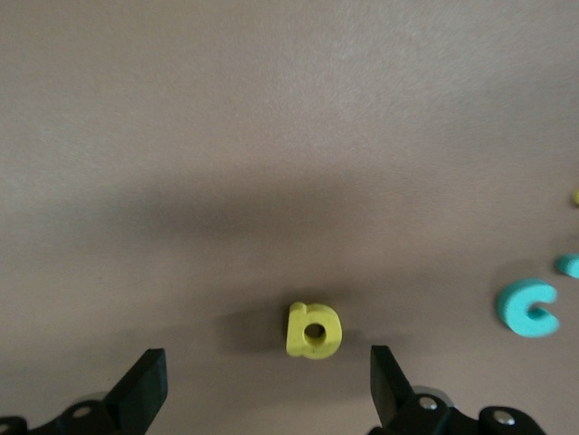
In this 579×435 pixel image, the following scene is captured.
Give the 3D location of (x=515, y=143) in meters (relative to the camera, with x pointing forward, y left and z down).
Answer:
(0.140, -0.090, -0.031)

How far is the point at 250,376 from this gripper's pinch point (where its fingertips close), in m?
0.019

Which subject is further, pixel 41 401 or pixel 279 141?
pixel 41 401

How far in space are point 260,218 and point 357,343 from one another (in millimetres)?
75

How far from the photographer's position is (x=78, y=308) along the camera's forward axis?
168mm

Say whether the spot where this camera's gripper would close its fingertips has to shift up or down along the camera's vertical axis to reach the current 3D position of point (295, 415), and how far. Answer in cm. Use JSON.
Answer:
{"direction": "down", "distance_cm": 3.6}

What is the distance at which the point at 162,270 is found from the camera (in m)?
0.161

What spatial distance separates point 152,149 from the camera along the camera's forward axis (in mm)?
148

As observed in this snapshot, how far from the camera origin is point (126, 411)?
0.377 ft

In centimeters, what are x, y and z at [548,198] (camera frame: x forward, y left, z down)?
(14.5, -10.7, -0.9)

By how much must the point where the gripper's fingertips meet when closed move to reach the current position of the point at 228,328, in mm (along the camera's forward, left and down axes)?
(2, 20, -11)

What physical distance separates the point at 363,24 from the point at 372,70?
17 mm

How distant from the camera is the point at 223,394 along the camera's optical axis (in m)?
0.176

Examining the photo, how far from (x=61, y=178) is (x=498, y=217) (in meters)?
0.190

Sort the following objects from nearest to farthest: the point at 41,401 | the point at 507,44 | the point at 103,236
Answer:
the point at 507,44 < the point at 103,236 < the point at 41,401

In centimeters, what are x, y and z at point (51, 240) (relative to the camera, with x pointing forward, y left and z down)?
(16.1, 11.2, 0.9)

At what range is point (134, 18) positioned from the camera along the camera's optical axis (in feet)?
0.448

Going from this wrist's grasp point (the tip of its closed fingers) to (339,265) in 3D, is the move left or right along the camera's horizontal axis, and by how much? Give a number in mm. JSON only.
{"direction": "right", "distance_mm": 31}

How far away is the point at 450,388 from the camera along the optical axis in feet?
0.551

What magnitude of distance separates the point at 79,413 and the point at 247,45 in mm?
137

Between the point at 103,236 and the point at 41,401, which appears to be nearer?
the point at 103,236

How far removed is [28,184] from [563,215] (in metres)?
0.232

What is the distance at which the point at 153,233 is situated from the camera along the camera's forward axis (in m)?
0.157

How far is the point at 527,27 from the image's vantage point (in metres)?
0.130

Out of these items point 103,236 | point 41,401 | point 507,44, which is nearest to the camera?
point 507,44

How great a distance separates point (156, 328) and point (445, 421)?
0.426ft
